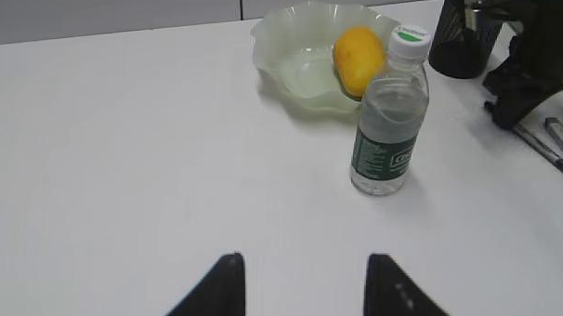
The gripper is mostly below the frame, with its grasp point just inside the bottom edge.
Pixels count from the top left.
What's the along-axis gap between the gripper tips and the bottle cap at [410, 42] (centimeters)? Something like 26.6 centimeters.
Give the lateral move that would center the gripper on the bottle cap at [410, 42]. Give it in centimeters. It comes to 8.5 centimeters to the right.
